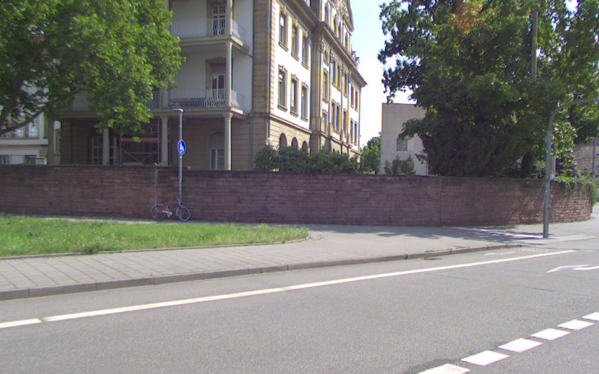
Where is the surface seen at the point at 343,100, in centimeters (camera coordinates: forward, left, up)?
(5683, -486, 906)

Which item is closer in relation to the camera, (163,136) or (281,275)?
(281,275)

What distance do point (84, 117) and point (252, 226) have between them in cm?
2207

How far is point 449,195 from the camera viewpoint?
24.6m

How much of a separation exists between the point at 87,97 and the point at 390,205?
48.3 ft

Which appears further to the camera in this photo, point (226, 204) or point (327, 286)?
point (226, 204)

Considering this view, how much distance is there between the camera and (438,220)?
24490 millimetres

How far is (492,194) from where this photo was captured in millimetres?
25853

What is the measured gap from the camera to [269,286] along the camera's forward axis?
8.84m

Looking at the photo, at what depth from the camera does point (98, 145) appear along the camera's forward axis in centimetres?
3584

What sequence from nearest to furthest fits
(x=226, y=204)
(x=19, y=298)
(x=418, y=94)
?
(x=19, y=298), (x=226, y=204), (x=418, y=94)

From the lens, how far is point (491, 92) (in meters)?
23.5

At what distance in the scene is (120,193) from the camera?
917 inches

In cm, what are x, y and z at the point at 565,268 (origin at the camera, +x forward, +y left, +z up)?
(1137, -584, -172)

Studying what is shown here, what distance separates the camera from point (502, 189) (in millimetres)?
26121

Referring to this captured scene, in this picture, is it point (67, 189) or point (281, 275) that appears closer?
point (281, 275)

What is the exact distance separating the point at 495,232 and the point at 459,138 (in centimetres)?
547

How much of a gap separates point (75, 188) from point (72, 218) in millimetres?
2138

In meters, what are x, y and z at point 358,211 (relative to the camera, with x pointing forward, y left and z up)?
(23.35, -2.67, -1.07)

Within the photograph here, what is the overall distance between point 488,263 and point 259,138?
80.0ft

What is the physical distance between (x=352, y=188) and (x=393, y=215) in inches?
90.1

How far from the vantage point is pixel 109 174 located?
23.5 meters

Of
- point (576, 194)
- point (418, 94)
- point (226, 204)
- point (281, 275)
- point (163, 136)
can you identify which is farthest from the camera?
point (163, 136)
